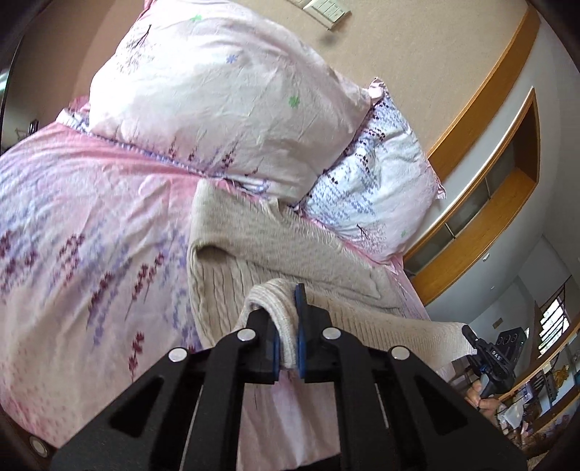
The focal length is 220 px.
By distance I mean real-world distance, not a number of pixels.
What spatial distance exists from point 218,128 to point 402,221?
52.1 centimetres

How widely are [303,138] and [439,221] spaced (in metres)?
0.816

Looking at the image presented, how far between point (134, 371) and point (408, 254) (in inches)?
42.91

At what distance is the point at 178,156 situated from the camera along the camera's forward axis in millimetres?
334

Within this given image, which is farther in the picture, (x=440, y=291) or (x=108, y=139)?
(x=440, y=291)

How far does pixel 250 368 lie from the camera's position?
6.5 centimetres

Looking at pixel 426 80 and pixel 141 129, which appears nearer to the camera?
pixel 141 129

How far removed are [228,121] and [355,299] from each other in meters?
0.390

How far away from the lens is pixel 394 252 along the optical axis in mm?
636

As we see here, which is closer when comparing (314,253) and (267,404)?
(267,404)

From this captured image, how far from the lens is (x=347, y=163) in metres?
0.479

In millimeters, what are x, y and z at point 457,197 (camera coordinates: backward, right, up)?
(-782, 760, 177)

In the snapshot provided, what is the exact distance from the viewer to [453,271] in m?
1.439

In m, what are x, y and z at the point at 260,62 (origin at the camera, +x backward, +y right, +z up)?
(-0.278, -0.047, 0.282)

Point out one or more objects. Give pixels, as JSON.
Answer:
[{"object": "pink duvet", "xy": [73, 236]}, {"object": "beige cable-knit sweater", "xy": [232, 275]}]

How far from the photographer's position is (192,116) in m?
0.286

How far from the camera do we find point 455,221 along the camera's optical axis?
145.7 cm

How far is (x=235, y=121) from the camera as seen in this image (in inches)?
12.44
